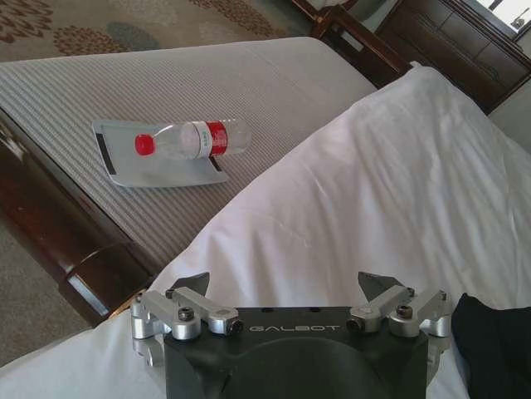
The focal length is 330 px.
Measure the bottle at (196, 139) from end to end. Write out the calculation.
Real span: about 21.2 cm
Edge pixels: (134, 144), (250, 136)
Apparent span = sqrt((250 - 134)^2 + (144 - 136)^2) = 116 px
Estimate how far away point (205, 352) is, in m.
0.11
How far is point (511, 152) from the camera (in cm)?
113.9
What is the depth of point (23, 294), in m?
0.74
